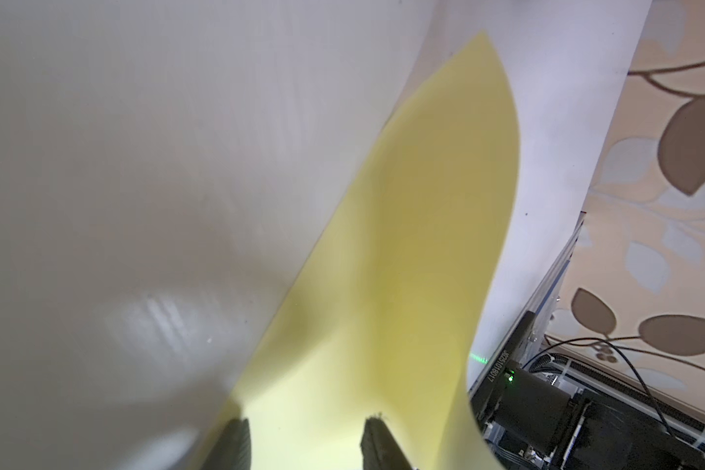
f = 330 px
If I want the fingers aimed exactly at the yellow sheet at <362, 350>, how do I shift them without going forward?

Right 2.1 cm; up 0.0 cm.

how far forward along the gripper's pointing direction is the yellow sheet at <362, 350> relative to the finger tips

3.3 cm.

